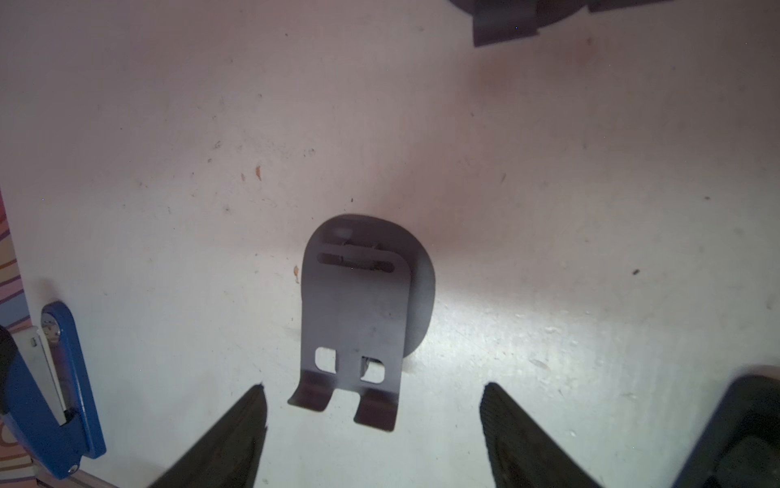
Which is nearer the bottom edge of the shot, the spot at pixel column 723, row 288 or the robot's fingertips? The robot's fingertips are closer to the bottom edge than the spot at pixel column 723, row 288.
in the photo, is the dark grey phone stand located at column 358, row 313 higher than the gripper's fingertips Yes.
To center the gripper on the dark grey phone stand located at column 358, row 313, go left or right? Should be left.
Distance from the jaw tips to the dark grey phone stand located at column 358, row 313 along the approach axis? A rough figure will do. Estimated 5 cm.
